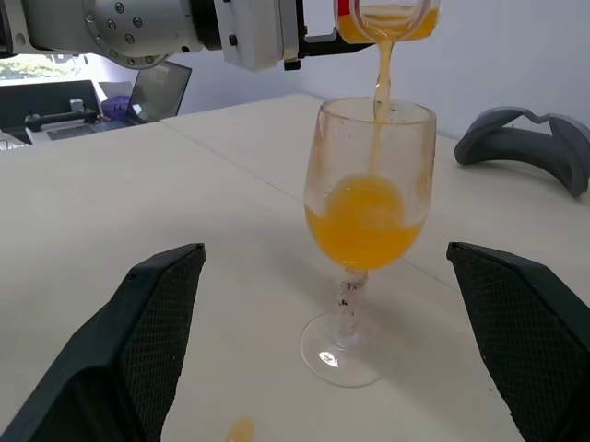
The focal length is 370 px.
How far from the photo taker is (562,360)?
61mm

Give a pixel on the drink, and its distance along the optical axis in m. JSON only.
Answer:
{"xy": [364, 230], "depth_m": 0.180}

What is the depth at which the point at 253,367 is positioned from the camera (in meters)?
0.260

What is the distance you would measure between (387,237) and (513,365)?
11.0cm

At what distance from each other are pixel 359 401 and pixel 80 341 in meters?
0.224

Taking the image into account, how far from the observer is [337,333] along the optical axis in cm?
28.9

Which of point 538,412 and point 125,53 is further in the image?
point 125,53

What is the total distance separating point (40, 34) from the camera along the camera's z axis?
219mm

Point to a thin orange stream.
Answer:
(382, 77)

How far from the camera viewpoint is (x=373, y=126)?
16.1 cm

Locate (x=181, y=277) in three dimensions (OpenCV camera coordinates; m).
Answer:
(-0.025, 0.013, 0.084)

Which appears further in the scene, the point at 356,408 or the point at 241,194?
the point at 241,194

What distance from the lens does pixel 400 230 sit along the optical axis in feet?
0.599

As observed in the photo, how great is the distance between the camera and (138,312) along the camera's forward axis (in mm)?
64

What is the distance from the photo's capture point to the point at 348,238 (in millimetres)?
185

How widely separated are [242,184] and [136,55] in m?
0.286

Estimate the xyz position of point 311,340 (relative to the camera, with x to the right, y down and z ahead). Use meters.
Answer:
(0.017, 0.093, 0.283)

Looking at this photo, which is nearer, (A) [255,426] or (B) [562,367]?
(B) [562,367]
